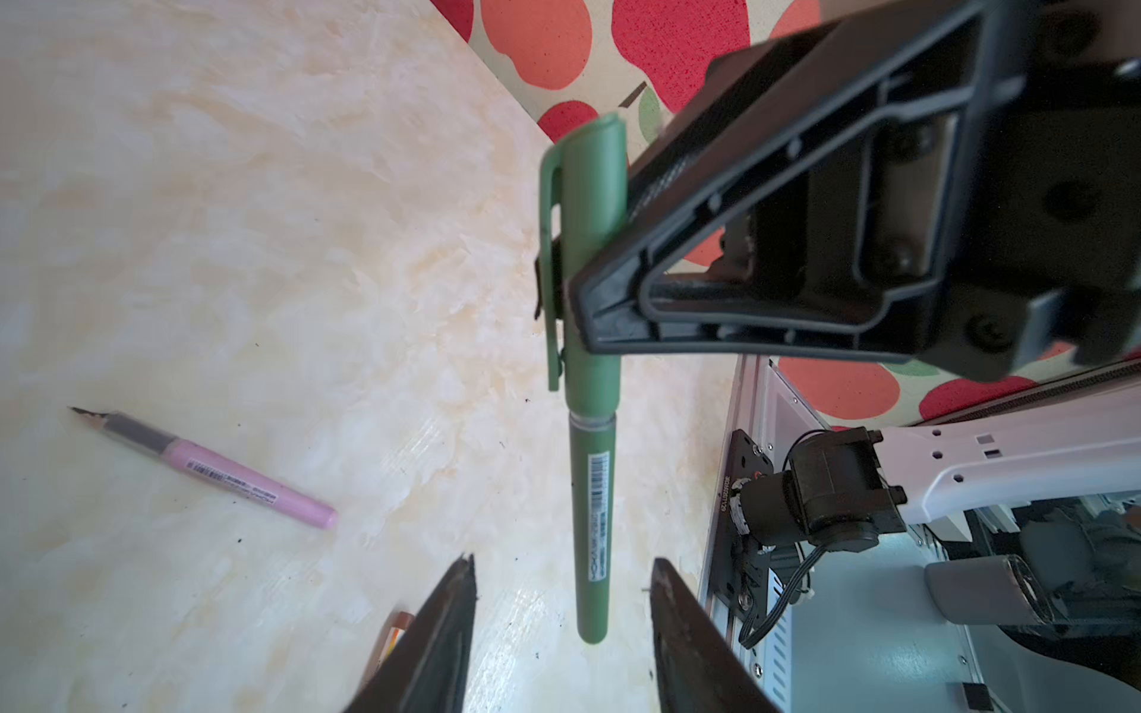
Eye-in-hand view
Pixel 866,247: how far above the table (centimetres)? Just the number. 25.7
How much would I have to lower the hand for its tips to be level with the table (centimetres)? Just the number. 18.1
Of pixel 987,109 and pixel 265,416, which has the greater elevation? pixel 987,109
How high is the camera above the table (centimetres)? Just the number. 27.0
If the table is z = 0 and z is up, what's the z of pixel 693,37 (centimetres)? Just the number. 18.6
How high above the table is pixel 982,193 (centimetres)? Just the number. 27.6
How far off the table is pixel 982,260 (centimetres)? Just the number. 27.0
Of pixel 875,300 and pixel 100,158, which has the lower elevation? pixel 100,158
